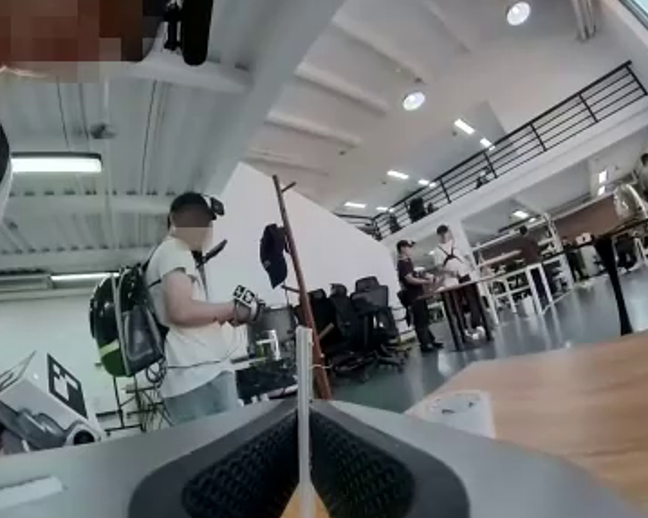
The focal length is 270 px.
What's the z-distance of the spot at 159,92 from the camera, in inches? 67.7
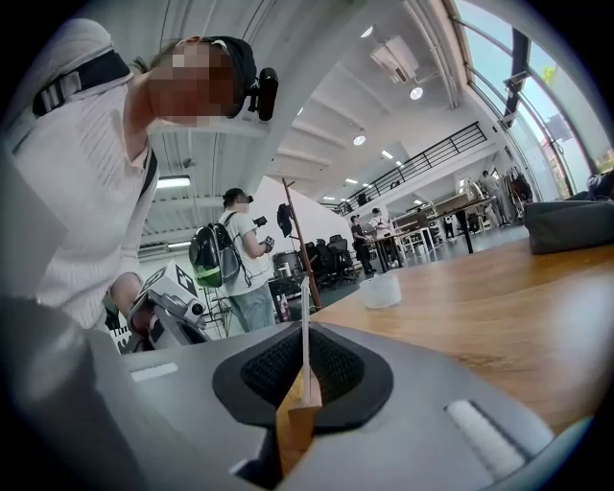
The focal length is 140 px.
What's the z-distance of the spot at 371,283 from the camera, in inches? 14.7
